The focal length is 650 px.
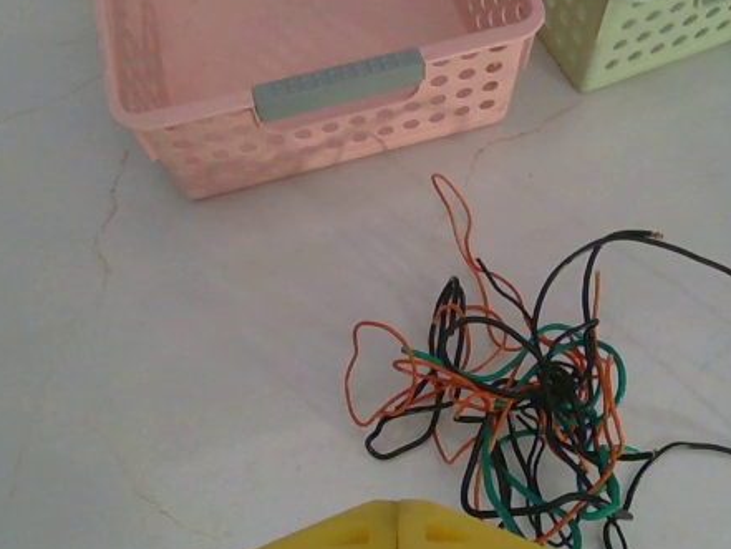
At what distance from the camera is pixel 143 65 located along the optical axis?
14.66 inches

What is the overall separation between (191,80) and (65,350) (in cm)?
18.0

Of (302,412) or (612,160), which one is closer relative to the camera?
(302,412)

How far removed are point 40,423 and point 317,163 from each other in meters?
0.196

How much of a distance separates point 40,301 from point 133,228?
0.205 feet

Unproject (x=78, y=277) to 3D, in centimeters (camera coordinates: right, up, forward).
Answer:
(-15.6, -0.2, 36.1)

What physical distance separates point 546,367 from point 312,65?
240mm

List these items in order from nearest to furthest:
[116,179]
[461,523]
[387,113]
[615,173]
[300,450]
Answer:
[461,523] < [300,450] < [387,113] < [615,173] < [116,179]

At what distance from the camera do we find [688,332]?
0.319m

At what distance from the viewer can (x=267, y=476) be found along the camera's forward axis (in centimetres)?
30.6

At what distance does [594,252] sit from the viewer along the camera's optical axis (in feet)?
1.114

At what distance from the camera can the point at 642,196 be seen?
35.4 cm

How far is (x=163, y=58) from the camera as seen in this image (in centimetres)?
41.8

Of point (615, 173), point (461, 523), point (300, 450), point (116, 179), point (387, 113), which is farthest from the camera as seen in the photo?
point (116, 179)

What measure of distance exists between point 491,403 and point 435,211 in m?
0.117

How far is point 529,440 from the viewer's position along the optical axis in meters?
0.302

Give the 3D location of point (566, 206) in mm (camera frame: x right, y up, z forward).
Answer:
(110, 37, 355)

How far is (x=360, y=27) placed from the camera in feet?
1.369

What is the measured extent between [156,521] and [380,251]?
0.172 m

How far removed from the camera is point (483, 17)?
1.235ft

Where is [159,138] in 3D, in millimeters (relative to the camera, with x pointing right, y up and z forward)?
(-97, 64, 313)

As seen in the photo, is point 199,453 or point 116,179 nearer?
point 199,453
